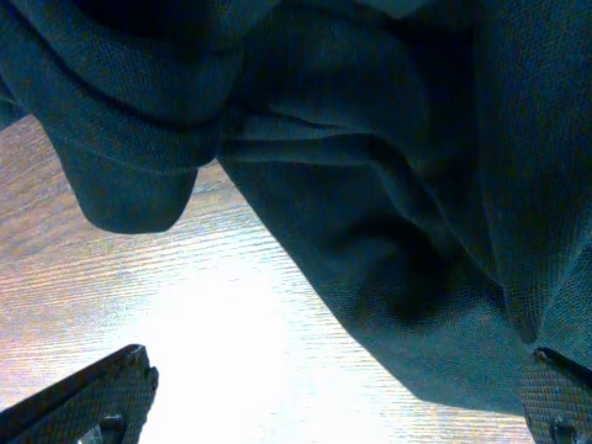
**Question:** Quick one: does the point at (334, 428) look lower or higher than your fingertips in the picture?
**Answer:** lower

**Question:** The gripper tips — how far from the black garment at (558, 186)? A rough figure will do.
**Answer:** 65 millimeters

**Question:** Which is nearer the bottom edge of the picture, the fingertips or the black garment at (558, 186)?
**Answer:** the fingertips

